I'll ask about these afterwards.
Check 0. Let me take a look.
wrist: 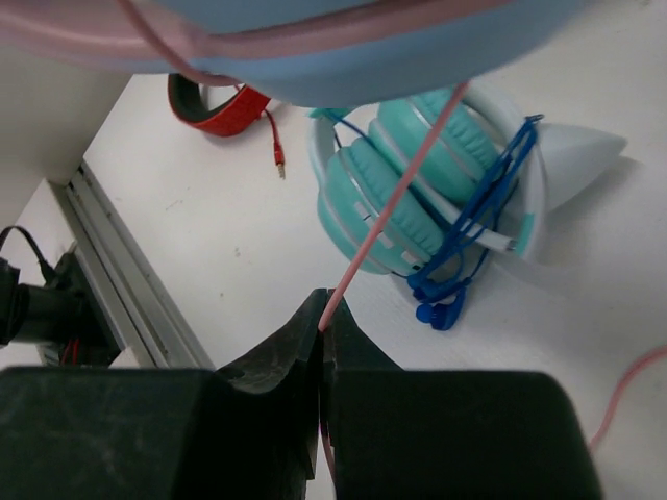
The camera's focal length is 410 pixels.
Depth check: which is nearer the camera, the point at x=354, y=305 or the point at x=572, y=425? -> point at x=572, y=425
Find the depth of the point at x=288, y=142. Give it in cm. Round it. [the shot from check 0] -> 37
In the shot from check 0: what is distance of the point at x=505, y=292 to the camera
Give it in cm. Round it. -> 24
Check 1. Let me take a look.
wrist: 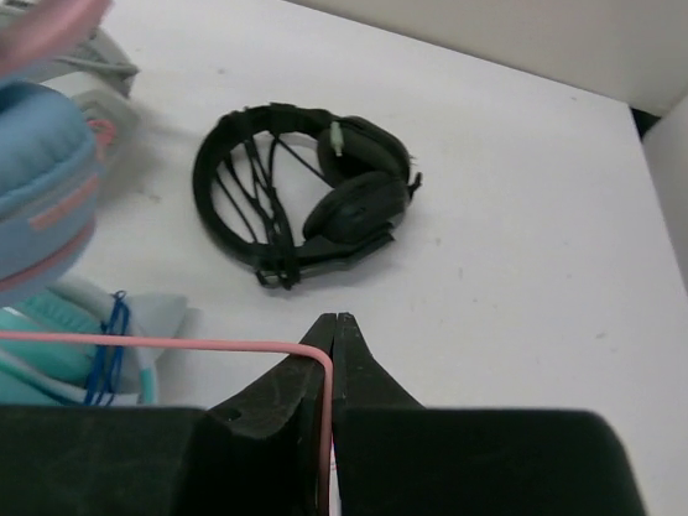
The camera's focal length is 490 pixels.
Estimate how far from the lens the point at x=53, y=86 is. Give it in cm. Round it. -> 32
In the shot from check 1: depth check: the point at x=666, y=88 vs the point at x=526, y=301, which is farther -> point at x=666, y=88
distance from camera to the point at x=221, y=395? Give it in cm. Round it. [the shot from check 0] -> 4
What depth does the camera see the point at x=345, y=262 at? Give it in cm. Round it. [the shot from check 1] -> 38
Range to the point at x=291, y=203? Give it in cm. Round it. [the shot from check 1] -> 44
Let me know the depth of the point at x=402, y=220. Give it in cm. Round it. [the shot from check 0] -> 21
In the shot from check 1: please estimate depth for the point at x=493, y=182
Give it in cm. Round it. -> 52
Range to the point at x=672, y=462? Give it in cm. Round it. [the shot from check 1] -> 41
